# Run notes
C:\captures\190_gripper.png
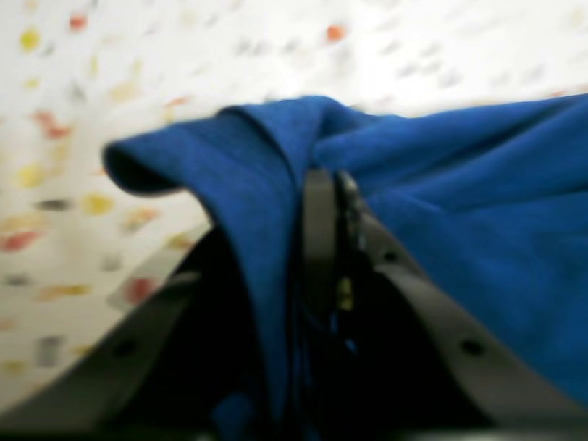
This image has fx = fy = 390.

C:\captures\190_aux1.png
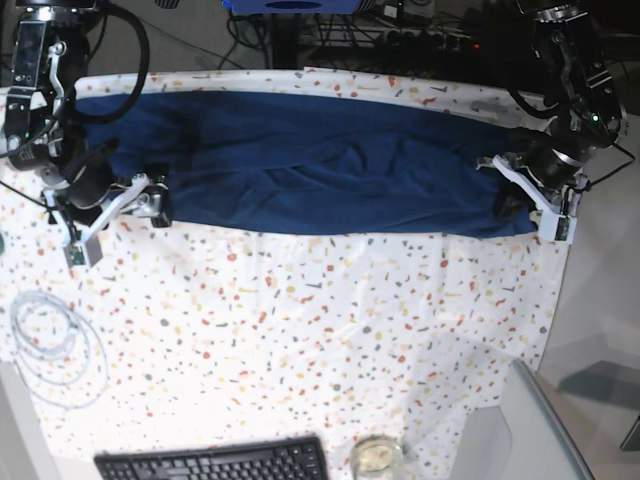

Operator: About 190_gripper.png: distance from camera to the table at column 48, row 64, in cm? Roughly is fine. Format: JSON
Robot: {"value_cm": 21}
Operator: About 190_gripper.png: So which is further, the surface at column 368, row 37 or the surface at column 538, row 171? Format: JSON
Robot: {"value": "surface at column 368, row 37"}
